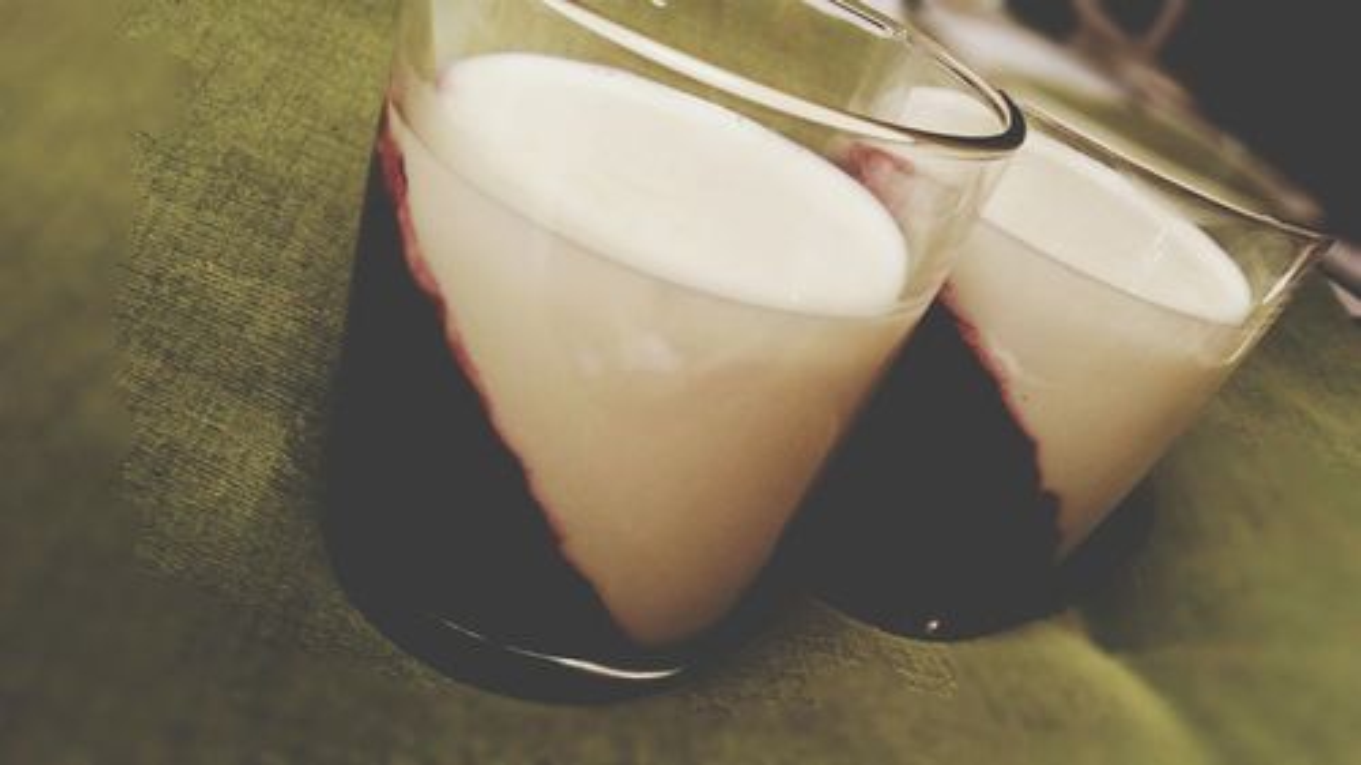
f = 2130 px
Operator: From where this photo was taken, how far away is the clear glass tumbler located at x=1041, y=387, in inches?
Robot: 12.6 in from the camera.
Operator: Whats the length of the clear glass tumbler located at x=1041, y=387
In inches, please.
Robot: It measures roughly 3.3 in.
